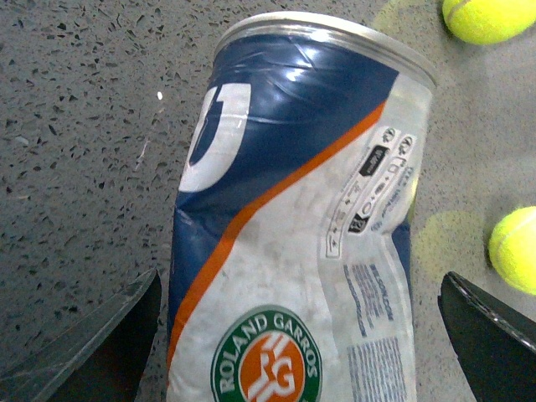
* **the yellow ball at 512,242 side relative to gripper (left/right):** right
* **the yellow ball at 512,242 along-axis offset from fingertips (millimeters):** 120
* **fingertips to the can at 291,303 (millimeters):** 19
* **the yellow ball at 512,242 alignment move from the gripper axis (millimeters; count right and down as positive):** [171, 75]
